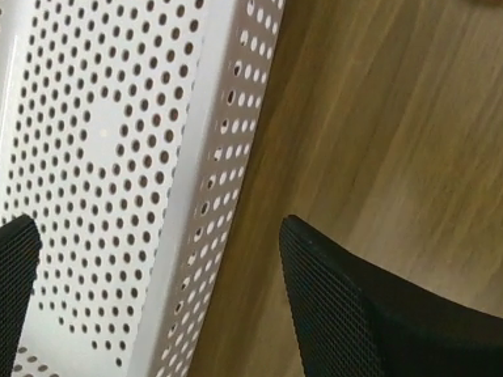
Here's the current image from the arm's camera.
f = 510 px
The basket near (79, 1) sideways from the fingers: how far? (in millimetres) Digits only. Positive means right.
Answer:
-56
how far forward must the claw go to be level with the basket
(in millimetres) Digits only.
Answer:
200
